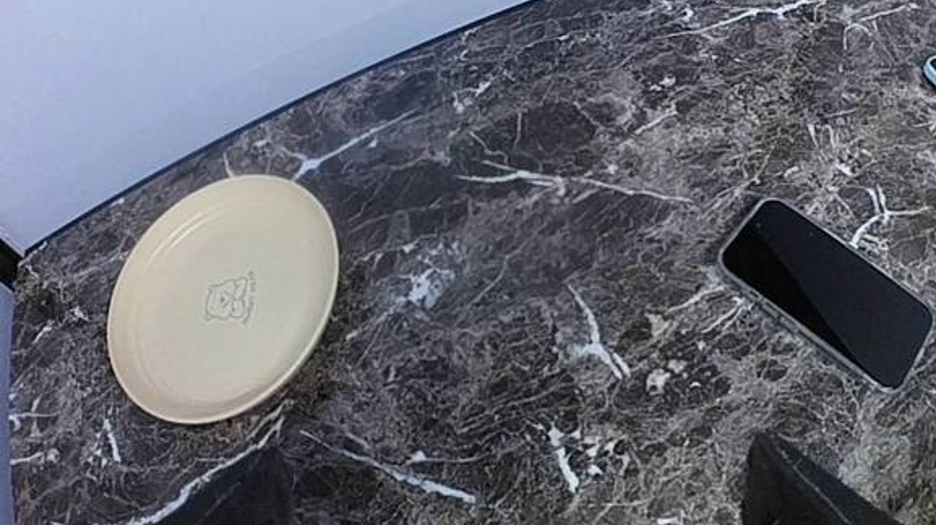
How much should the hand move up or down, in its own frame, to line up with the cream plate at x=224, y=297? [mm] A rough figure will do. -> 135 millimeters down
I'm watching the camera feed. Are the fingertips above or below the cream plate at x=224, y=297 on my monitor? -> Below
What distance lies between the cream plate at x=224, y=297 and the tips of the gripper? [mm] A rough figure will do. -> Around 347 millimeters
